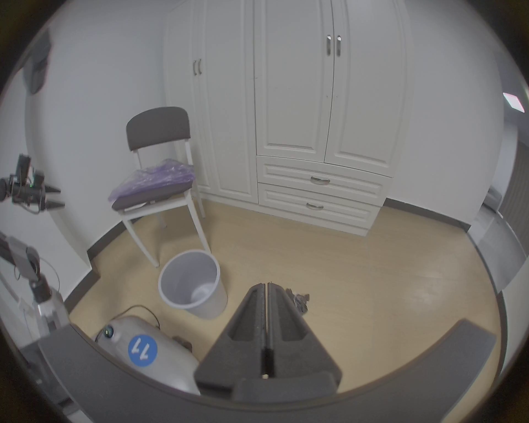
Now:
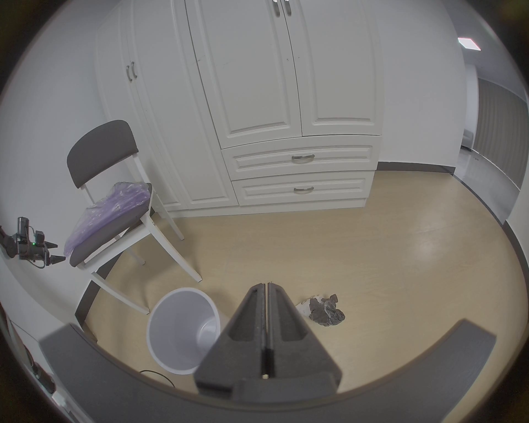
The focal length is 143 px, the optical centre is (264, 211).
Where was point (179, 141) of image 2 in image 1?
[224, 138]
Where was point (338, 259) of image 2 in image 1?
[324, 271]
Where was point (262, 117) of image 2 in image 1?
[295, 139]
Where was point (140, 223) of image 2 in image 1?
[182, 195]
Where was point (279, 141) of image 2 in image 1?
[304, 161]
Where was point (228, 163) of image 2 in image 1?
[259, 167]
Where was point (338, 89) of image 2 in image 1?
[363, 130]
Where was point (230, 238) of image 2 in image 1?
[243, 228]
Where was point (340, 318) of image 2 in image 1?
[304, 309]
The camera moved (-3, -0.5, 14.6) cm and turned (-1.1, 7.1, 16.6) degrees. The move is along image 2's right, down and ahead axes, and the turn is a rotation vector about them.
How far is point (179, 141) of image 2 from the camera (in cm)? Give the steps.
Same point in image 1: (224, 138)
Lens distortion: too large to triangulate
Depth by eye ≈ 65.4 cm
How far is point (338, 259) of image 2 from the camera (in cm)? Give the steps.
Same point in image 1: (324, 271)
Lens distortion: too large to triangulate
Depth by eye ≈ 58.3 cm
